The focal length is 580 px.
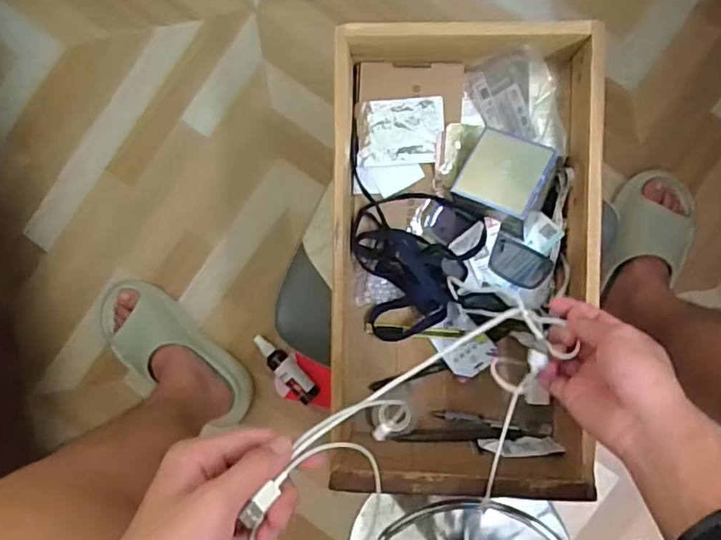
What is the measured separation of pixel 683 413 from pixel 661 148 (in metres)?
0.749

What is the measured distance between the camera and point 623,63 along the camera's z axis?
1011mm

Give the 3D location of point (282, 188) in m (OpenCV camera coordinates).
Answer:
(-0.142, -0.149, 1.054)

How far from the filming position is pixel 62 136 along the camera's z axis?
1.054m

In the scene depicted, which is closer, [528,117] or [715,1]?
[528,117]

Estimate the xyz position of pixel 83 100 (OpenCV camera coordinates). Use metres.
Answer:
(-0.502, -0.307, 1.052)

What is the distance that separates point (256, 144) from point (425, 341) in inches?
21.65

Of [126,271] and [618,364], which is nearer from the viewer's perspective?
[618,364]

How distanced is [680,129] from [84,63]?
1052 mm

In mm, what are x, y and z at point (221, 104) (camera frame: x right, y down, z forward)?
(-246, -294, 1029)

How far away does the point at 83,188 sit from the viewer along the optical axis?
1039 millimetres

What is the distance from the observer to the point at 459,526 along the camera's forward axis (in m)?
1.086

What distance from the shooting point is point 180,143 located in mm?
1038

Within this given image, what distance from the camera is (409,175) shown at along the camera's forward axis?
62.4 centimetres

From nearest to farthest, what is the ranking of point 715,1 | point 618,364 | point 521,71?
point 618,364 < point 521,71 < point 715,1

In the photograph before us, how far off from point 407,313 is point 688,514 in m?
0.349

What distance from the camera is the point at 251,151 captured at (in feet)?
3.423

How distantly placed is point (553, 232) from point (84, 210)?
82.6 centimetres

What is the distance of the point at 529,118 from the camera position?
594mm

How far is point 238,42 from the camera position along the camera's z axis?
1.012 metres

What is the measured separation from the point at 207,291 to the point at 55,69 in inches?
18.54

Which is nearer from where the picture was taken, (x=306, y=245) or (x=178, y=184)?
(x=306, y=245)

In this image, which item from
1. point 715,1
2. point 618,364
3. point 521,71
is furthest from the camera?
point 715,1
